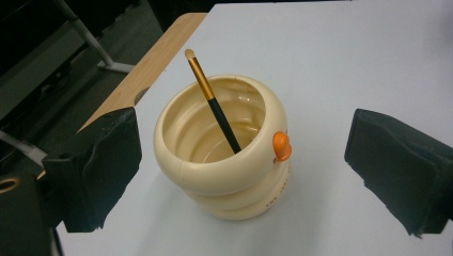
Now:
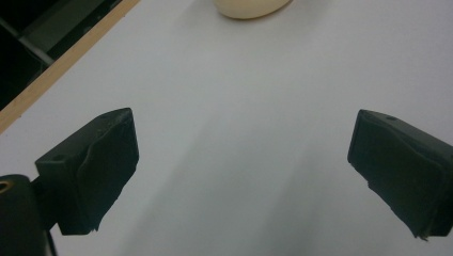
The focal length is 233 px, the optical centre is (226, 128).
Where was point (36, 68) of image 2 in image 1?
out of view
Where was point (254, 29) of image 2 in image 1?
[244, 230]
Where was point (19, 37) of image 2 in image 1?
out of view
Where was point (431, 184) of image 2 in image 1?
on the gripper
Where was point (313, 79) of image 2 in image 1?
out of view
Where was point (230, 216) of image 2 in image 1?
out of view
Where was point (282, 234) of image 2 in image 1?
out of view
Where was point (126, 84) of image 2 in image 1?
out of view
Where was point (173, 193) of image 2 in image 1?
out of view
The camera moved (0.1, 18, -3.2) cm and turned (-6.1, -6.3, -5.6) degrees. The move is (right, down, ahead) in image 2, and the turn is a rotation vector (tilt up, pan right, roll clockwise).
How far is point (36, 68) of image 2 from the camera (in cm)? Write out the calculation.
Match in image 1: out of view, so can't triangulate
Depth by eye ≈ 139.3 cm
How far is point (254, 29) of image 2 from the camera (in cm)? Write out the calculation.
Match in image 1: (244, 230)
Lens distortion: small
With the camera's turn undone = (244, 230) rotated by (6.1, 6.3, 5.6) degrees = (260, 205)
Shift in y = 205 − 29 = 176 px
Pixels from centre = 205 − 128 = 77 px
Depth = (focal length × move down − pixels from centre × move ahead) ÷ shift = (233 × 18 − 77 × (-3.2)) ÷ 176 = (4194 − (-246.4)) ÷ 176 = 4440.4 ÷ 176 = 25.2 cm
